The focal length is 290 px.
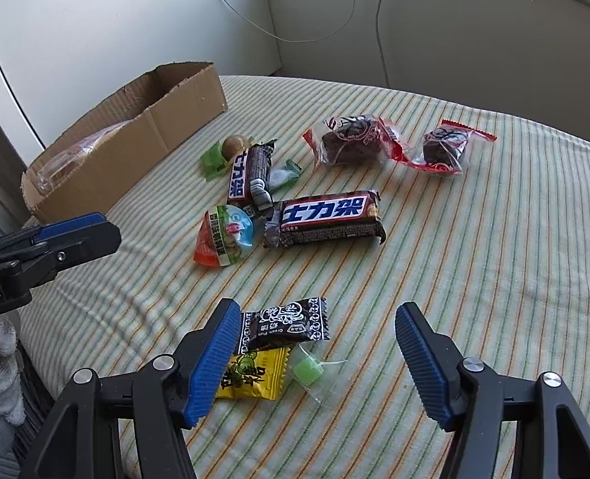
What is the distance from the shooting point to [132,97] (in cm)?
35.2

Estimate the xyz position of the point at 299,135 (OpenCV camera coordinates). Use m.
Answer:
(0.004, -0.097, 0.262)

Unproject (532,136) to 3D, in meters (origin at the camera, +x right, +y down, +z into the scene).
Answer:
(0.232, -0.101, 0.205)

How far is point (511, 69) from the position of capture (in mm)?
394

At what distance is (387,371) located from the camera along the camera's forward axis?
12.9cm

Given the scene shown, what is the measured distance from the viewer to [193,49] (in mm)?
470

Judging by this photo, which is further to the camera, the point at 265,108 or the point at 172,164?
the point at 265,108

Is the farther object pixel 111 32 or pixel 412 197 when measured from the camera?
pixel 111 32

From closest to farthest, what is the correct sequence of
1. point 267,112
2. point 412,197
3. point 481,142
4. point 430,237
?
point 430,237 < point 412,197 < point 481,142 < point 267,112

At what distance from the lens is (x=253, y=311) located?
16.4 cm

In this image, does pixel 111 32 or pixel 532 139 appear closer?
pixel 532 139

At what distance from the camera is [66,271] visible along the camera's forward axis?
0.699 ft

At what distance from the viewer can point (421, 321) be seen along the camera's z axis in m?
0.09

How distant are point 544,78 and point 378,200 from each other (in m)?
0.56

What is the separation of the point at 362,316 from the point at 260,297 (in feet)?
0.20

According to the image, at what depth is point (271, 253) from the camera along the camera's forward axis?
0.19 m

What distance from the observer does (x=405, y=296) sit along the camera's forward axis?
15.4 centimetres

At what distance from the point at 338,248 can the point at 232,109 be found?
241 millimetres

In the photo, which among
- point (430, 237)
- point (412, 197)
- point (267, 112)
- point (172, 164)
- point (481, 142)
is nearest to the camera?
point (430, 237)

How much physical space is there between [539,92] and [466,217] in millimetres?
523

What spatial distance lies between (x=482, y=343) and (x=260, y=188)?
167mm

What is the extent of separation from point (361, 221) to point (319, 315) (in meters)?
0.06

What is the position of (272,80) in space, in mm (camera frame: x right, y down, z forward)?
(-34, -216, 356)
